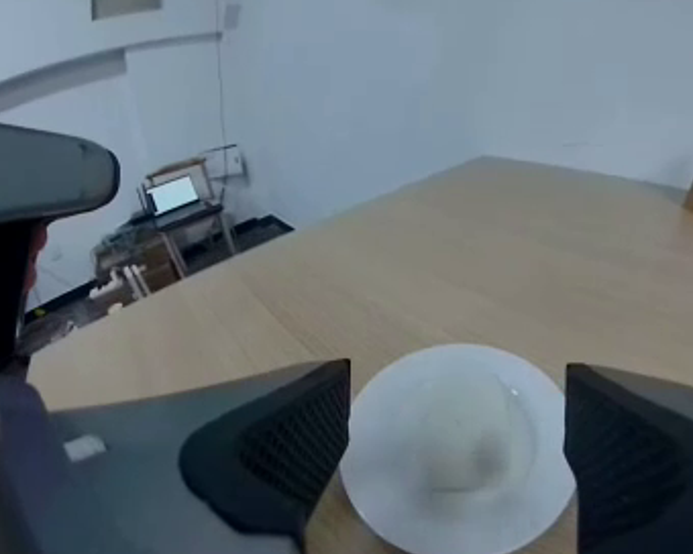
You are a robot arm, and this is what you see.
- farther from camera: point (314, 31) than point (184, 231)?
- no
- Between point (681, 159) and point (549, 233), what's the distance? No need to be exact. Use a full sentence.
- The 3D distance between point (681, 159) and point (549, 233) comes to 0.40 meters.
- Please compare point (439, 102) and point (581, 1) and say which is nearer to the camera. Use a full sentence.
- The nearer to the camera, of point (439, 102) and point (581, 1), is point (581, 1).
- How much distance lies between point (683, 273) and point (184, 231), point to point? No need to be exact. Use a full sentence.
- The distance of point (683, 273) from point (184, 231) is about 2.36 meters.
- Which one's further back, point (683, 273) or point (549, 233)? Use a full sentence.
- Seen from the camera, of point (683, 273) and point (549, 233) the further one is point (549, 233).
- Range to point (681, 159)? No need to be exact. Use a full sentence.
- The camera sees point (681, 159) at a depth of 0.34 meters.
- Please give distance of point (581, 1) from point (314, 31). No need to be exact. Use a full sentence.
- The segment joining point (581, 1) and point (314, 31) has a length of 1.08 meters.
